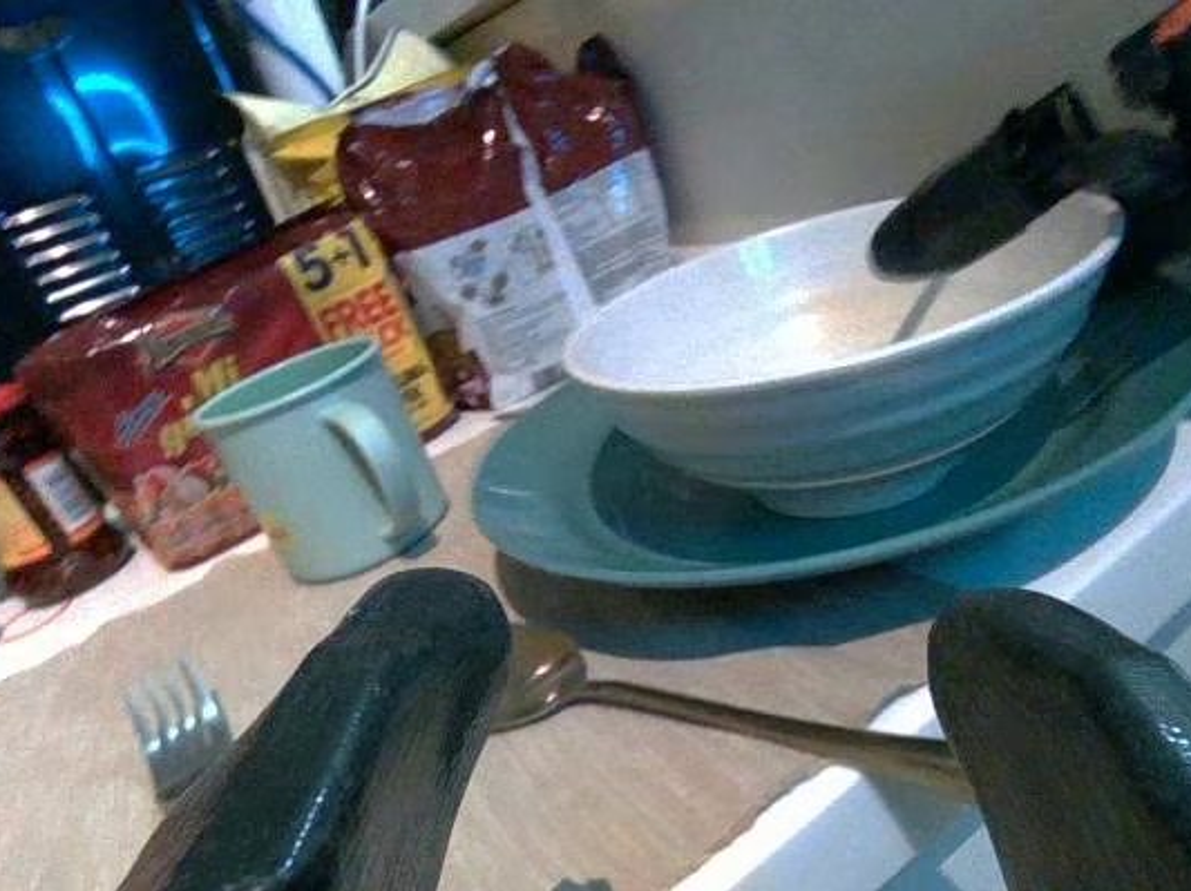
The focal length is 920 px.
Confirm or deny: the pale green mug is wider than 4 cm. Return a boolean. true
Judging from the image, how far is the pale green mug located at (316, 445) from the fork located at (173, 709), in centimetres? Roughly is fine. 11
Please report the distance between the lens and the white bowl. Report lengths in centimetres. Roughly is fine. 21
